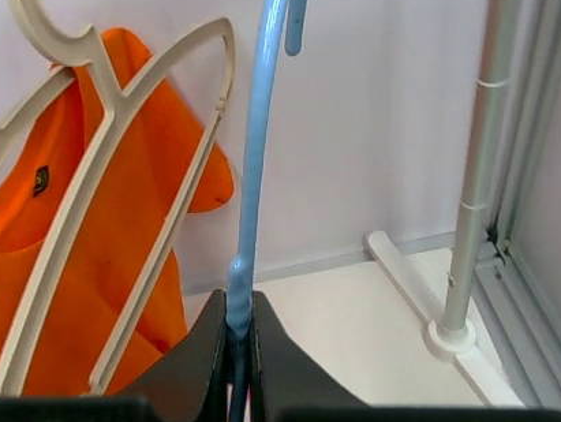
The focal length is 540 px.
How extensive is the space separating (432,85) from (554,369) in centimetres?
36.5

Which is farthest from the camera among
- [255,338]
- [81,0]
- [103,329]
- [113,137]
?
[81,0]

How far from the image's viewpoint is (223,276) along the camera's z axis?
78.3 centimetres

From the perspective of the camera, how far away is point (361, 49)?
566mm

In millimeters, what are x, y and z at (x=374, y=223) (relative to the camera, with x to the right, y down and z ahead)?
(131, 18, 758)

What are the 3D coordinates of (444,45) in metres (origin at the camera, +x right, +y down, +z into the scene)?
(0.171, -0.173, 0.578)

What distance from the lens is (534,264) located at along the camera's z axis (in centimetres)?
73.3

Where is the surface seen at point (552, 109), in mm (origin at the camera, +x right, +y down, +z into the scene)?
(302, -112, 616)

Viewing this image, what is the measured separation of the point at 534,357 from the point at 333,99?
39.4 cm

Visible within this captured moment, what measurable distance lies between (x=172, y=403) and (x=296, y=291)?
2.234 ft

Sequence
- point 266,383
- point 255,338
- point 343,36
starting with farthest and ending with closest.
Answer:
point 343,36 > point 255,338 > point 266,383

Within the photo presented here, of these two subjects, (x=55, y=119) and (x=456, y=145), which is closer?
(x=55, y=119)

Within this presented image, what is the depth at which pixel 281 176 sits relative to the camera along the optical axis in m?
0.670

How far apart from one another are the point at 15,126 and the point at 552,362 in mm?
633

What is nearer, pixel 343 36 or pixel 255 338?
pixel 255 338

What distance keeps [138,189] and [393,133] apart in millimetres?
324

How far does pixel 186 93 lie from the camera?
56.5 cm

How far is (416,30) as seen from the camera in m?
0.562

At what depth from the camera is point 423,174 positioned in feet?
2.314

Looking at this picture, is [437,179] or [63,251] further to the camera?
[437,179]

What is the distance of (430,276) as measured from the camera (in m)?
0.727

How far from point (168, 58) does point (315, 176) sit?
32.7 centimetres

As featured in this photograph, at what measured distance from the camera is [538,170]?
675 millimetres
